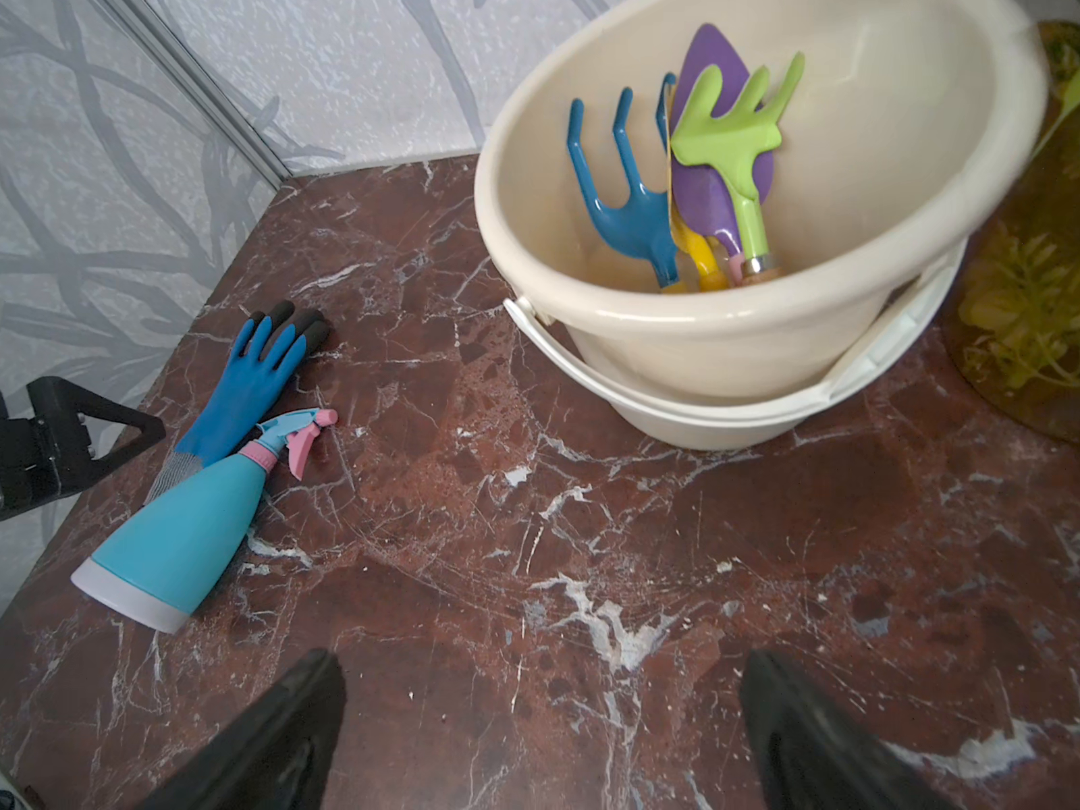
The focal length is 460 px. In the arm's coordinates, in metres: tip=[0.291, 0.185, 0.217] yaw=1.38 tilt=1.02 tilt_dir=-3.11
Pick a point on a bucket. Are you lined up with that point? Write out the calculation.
Bucket: at (912, 119)
Going straight down, the gripper lands at: (664, 682)
Error right in the picture ≈ 0.152 m
Error up in the picture ≈ 0.204 m
Picture right, in the arm's axes = (cos(yaw), sin(yaw)) = (cos(1.38), sin(1.38)) = (0.190, 0.982)
Picture up, in the arm's axes = (-sin(yaw), cos(yaw)) = (-0.982, 0.190)
Move = error right × picture right + error up × picture up = 0.152 × (0.190, 0.982) + 0.204 × (-0.982, 0.190) = (-0.171, 0.188) m
Goal = tip + move = (0.291, 0.185) + (-0.171, 0.188) = (0.120, 0.373) m
Length of the move = √((-0.171)² + 0.188²) = 0.254 m
Lined up (within 0.02 m)? 0.254 ≥ 0.02, so no
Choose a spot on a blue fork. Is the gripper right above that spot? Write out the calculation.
Blue fork: at (633, 226)
Going straight down, the gripper lands at: (664, 682)
Error right in the picture ≈ 0.024 m (as if seen from straight overhead; perspective puts the point's pixel left of the landing spot)
Error up in the picture ≈ 0.230 m
Picture right, in the arm's axes = (cos(yaw), sin(yaw)) = (cos(1.38), sin(1.38)) = (0.190, 0.982)
Picture up, in the arm's axes = (-sin(yaw), cos(yaw)) = (-0.982, 0.190)
Move = error right × picture right + error up × picture up = 0.024 × (0.190, 0.982) + 0.230 × (-0.982, 0.190) = (-0.221, 0.067) m
Goal = tip + move = (0.291, 0.185) + (-0.221, 0.067) = (0.070, 0.252) m
Length of the move = √((-0.221)² + 0.067²) = 0.231 m
Lined up (within 0.02 m)? 0.231 ≥ 0.02, so no
